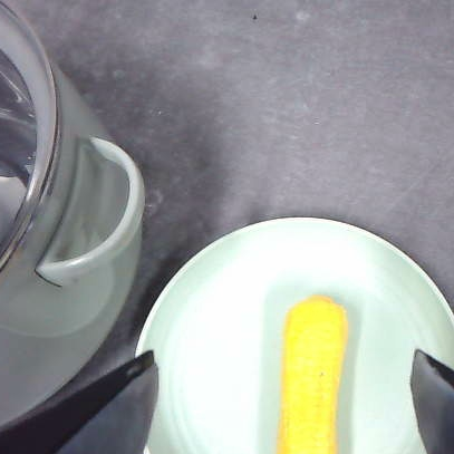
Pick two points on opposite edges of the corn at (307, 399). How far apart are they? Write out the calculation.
True span ≈ 3.2 cm
Edges: (280, 398), (337, 402)
Span in pixels = √((337 − 280)² + (402 − 398)²) = 57 px
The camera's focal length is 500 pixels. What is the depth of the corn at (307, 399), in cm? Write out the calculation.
Distance = focal length × true span / span in pixels = 500 × 3.2 / 57 = 28.1 cm
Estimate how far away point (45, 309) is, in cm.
24.4
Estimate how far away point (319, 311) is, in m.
0.299
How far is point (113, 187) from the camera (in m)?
0.260
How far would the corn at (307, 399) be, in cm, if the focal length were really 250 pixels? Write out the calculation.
Distance = focal length × true span / span in pixels = 250 × 3.2 / 57 = 14.0 cm
